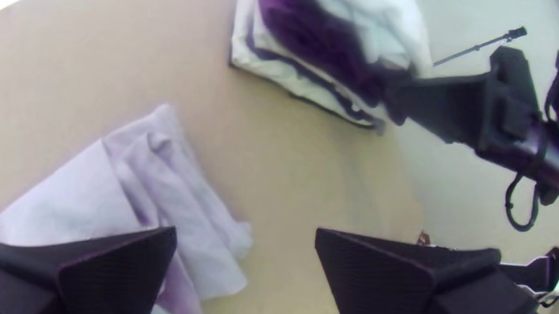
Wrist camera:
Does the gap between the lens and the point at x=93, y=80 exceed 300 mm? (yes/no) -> No
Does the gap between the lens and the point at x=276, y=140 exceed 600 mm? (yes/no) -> No
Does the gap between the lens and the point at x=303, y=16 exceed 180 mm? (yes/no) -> Yes
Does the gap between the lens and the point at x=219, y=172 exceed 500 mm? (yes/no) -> No
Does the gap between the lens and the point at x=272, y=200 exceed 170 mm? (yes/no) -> Yes
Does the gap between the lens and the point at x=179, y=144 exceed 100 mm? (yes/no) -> Yes
